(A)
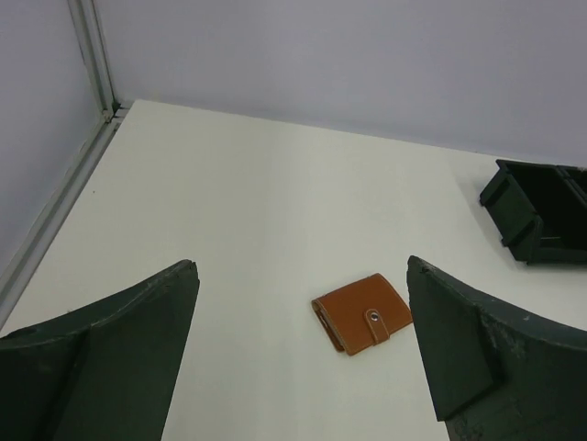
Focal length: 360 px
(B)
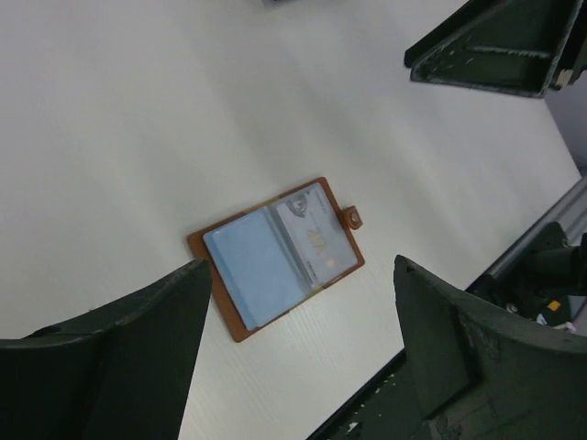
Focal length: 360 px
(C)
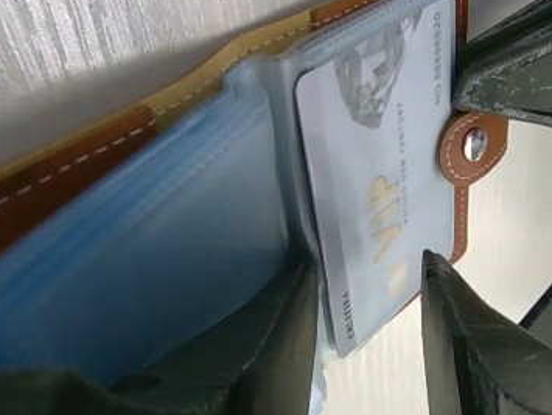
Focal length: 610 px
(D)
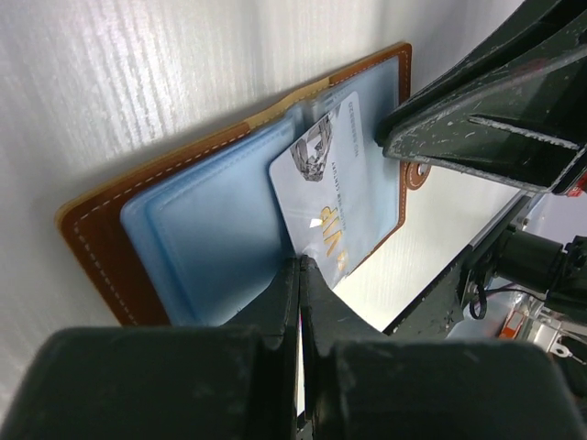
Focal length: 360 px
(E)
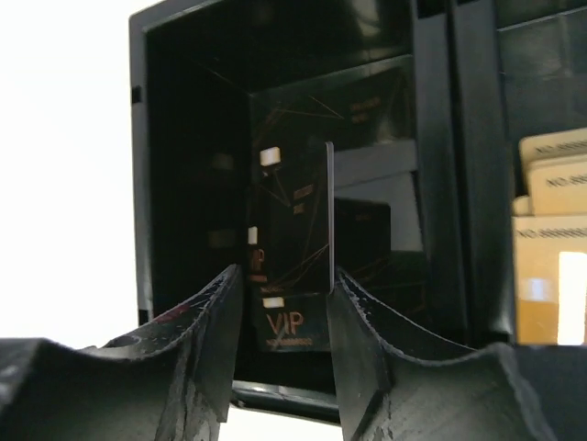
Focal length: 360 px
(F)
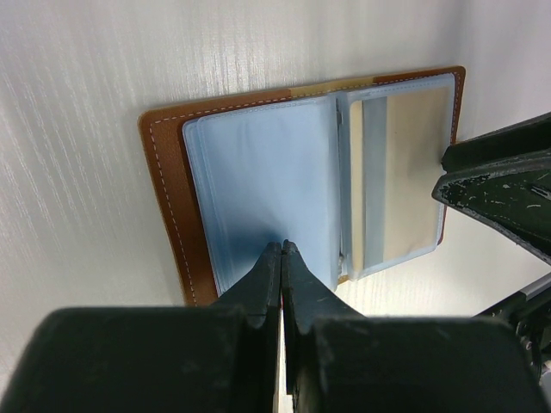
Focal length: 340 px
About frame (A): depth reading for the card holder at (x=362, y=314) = 0.432 m.
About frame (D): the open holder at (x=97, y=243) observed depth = 0.089 m.
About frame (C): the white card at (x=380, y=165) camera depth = 0.148 m.
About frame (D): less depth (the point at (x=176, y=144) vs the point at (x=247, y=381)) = The point at (x=247, y=381).
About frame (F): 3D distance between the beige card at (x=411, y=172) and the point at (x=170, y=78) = 0.119 m.
